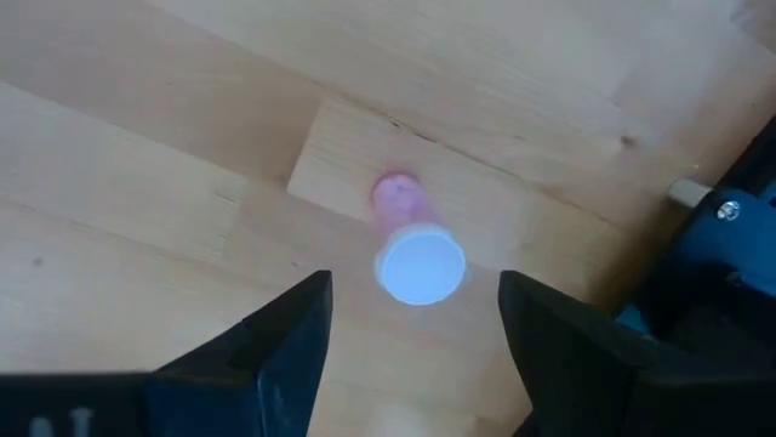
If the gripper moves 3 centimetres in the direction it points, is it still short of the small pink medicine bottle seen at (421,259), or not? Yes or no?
no
